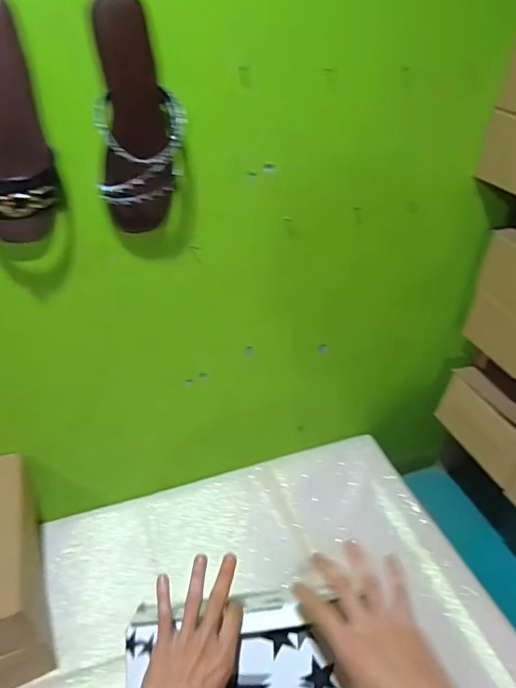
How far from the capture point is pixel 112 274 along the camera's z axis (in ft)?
3.01

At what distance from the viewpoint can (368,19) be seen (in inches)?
23.54

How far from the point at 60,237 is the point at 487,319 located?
0.69 meters

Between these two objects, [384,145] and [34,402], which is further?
[34,402]

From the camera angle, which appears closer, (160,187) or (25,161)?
(25,161)

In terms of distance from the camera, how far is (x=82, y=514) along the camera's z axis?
0.92 m

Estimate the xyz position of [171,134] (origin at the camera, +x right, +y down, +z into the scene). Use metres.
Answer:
(-0.101, -0.242, 0.565)

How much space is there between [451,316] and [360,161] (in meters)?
0.41

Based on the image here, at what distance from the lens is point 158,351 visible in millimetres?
1013

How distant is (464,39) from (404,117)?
0.11m

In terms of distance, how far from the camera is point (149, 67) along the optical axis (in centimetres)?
54.1

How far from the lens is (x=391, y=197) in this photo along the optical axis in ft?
2.51

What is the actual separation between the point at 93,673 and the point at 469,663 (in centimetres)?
58.0

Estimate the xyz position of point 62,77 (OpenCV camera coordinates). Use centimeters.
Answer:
(-21.0, -28.5, 52.2)

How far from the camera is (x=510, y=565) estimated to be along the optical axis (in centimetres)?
102.4

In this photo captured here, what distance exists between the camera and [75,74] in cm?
52.6

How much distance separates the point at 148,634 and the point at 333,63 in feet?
2.27

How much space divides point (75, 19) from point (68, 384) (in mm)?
613

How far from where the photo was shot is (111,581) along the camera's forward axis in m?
0.82

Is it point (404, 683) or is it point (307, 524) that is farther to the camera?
point (307, 524)

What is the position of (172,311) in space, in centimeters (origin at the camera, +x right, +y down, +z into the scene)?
(-18.2, -6.8, 102.1)

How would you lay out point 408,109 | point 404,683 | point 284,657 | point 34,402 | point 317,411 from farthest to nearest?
point 317,411 → point 34,402 → point 408,109 → point 284,657 → point 404,683

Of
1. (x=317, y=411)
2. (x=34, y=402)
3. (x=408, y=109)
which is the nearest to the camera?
(x=408, y=109)
